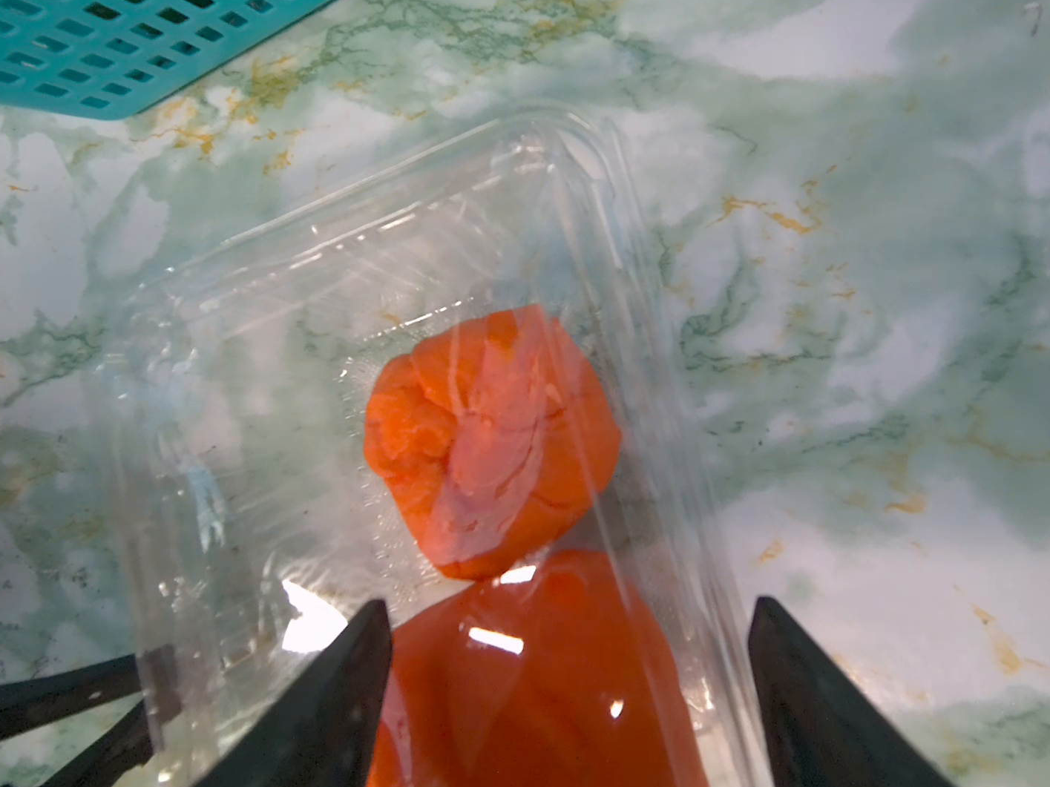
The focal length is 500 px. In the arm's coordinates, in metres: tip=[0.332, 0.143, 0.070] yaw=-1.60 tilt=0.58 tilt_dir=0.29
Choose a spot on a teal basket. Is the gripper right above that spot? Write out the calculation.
Teal basket: pixel (76, 11)
Where the gripper would land: (597, 533)
Offset right in the image: about -0.148 m
Offset up in the image: about 0.146 m
Image right, in the arm's axes = (cos(yaw), sin(yaw)) = (cos(-1.60), sin(-1.60)) = (-0.029, -1.000)
Image up, in the arm's axes = (-sin(yaw), cos(yaw)) = (1.000, -0.029)
Move = offset right * image right + offset up * image up = -0.148 * (-0.029, -1.000) + 0.146 * (1.000, -0.029) = (0.150, 0.144) m
Goal = tip + move = (0.332, 0.143) + (0.150, 0.144) = (0.482, 0.287) m
Distance to move = sqrt(0.150^2 + 0.144^2) = 0.208 m
Lined up (within 0.02 m)? 0.208 >= 0.02, so no
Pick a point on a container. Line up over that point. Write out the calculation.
Container: pixel (263, 530)
Where the gripper would land: (597, 533)
Offset right in the image: about -0.123 m
Offset up in the image: about -0.007 m
Image right, in the arm's axes = (cos(yaw), sin(yaw)) = (cos(-1.60), sin(-1.60)) = (-0.029, -1.000)
Image up, in the arm's axes = (-sin(yaw), cos(yaw)) = (1.000, -0.029)
Move = offset right * image right + offset up * image up = -0.123 * (-0.029, -1.000) + (-0.007) * (1.000, -0.029) = (-0.003, 0.123) m
Goal = tip + move = (0.332, 0.143) + (-0.003, 0.123) = (0.329, 0.266) m
Distance to move = sqrt((-0.003)^2 + 0.123^2) = 0.123 m
Lined up already (within 0.02 m)? 0.123 >= 0.02, so no
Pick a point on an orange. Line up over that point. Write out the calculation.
Orange: pixel (491, 429)
Where the gripper would land: (597, 533)
Offset right in the image: about -0.018 m
Offset up in the image: about 0.033 m
Image right, in the arm's axes = (cos(yaw), sin(yaw)) = (cos(-1.60), sin(-1.60)) = (-0.029, -1.000)
Image up, in the arm's axes = (-sin(yaw), cos(yaw)) = (1.000, -0.029)
Move = offset right * image right + offset up * image up = -0.018 * (-0.029, -1.000) + 0.033 * (1.000, -0.029) = (0.034, 0.017) m
Goal = tip + move = (0.332, 0.143) + (0.034, 0.017) = (0.366, 0.160) m
Distance to move = sqrt(0.034^2 + 0.017^2) = 0.038 m
Lined up already (within 0.02 m)? 0.038 >= 0.02, so no
